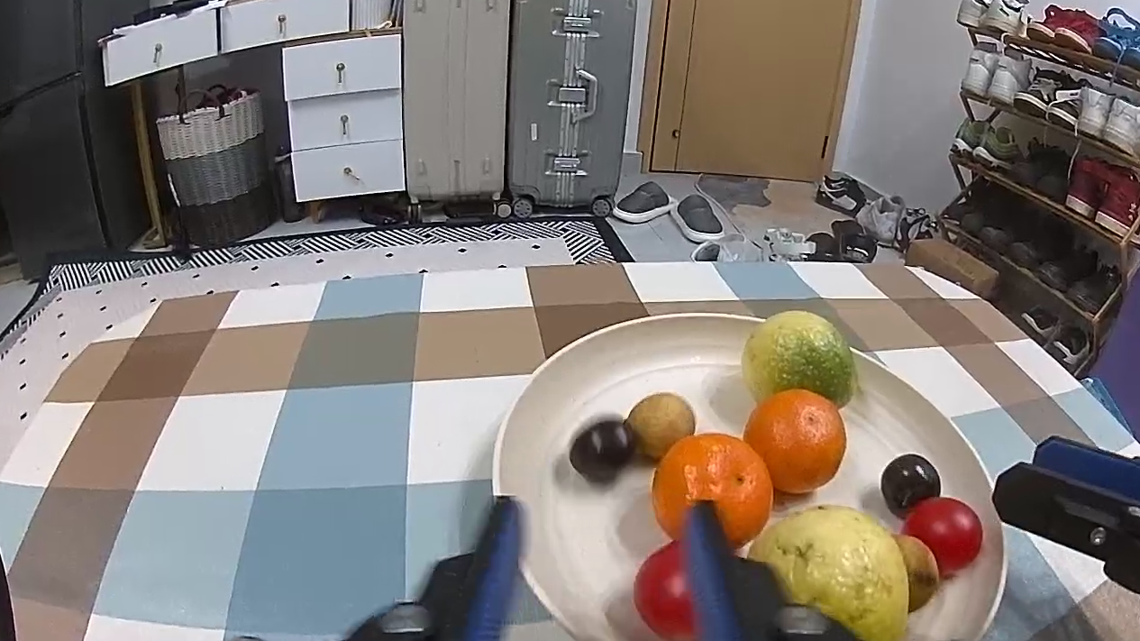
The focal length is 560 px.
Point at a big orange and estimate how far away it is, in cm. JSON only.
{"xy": [721, 470], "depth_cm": 19.0}
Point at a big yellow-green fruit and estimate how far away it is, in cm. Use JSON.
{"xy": [836, 563], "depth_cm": 14.4}
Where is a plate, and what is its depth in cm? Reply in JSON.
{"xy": [591, 535], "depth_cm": 21.0}
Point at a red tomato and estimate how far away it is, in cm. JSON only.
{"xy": [942, 522], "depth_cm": 17.9}
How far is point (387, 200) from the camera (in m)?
1.69
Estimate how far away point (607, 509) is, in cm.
22.0
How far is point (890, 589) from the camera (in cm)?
14.1
